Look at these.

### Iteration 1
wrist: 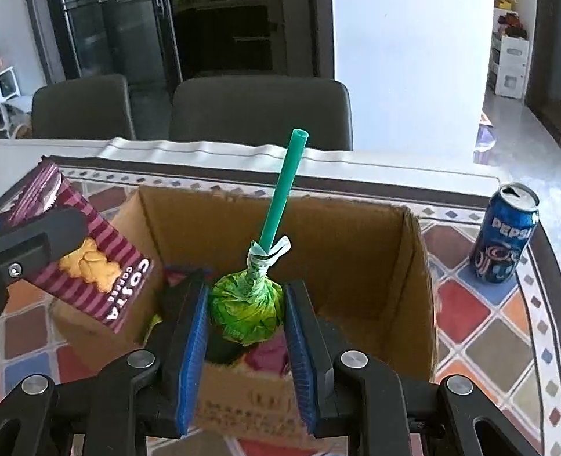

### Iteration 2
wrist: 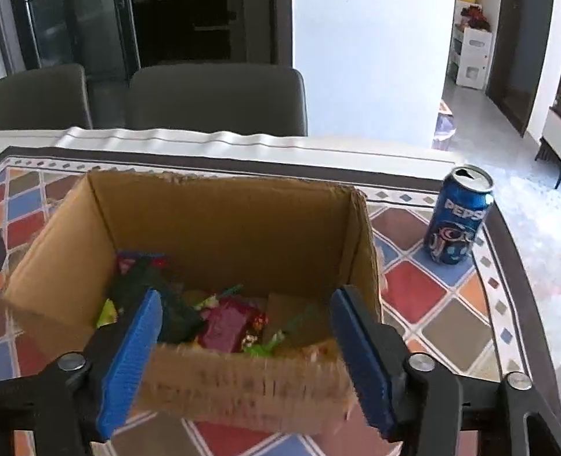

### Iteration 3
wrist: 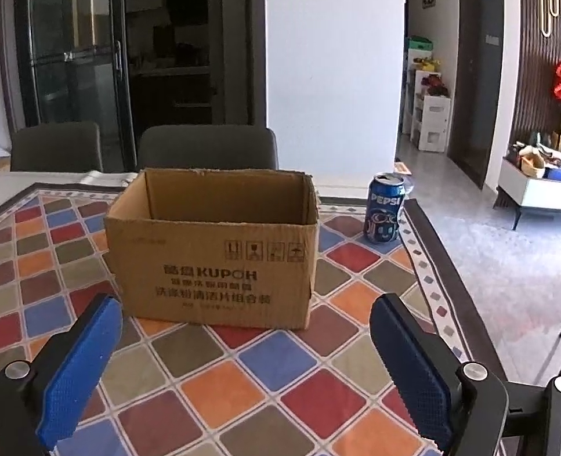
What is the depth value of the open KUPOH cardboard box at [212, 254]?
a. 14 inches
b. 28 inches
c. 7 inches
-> a
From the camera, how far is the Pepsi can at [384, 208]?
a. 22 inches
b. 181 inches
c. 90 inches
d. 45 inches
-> a
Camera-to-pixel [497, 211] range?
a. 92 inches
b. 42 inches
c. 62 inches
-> a
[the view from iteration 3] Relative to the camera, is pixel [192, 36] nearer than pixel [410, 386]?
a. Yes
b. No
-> b
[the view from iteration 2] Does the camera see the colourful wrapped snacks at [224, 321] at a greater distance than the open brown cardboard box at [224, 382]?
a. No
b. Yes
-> b
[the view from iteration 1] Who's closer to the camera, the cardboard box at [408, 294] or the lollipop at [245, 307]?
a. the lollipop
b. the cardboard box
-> a
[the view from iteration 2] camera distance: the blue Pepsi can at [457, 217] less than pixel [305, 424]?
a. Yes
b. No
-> b
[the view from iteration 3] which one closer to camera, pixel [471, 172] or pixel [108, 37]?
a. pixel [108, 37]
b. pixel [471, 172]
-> a
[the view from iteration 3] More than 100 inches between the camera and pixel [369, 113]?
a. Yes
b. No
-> b
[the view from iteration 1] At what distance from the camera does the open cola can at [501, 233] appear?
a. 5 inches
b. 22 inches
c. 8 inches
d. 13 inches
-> d
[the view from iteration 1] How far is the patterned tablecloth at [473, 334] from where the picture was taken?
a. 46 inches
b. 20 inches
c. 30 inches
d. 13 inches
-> d
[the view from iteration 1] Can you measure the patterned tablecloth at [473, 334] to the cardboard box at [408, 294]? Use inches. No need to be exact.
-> 6 inches
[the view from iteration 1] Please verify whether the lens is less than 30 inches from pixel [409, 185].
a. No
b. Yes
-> b
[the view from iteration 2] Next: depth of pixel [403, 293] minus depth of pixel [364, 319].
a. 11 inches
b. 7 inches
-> a
